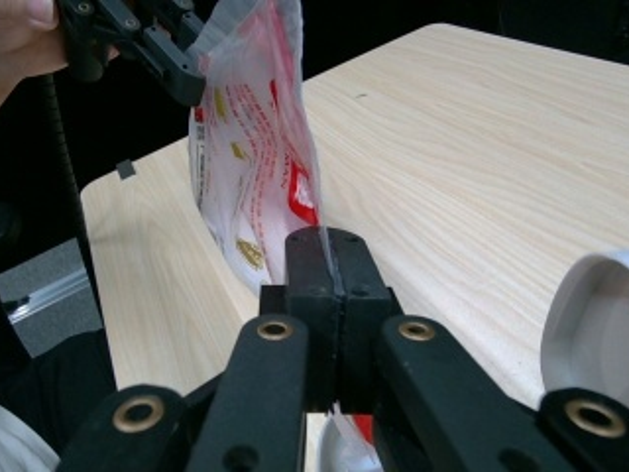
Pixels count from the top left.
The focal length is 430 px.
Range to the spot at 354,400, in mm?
Around 83 mm.
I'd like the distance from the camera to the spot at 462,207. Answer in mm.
Looks like 376 mm.
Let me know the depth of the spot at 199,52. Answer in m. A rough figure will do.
Approximately 0.21 m.
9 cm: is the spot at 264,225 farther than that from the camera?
yes
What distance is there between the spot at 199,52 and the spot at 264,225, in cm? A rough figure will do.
10 cm or so.
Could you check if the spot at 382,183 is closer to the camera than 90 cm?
yes
